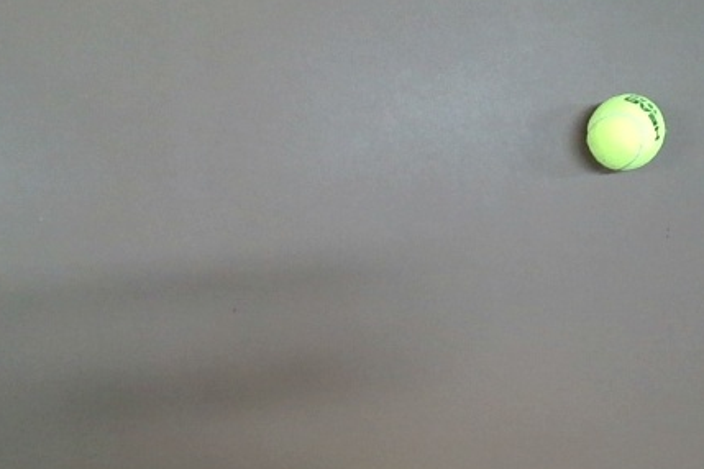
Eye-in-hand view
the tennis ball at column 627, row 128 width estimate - 6.5 cm
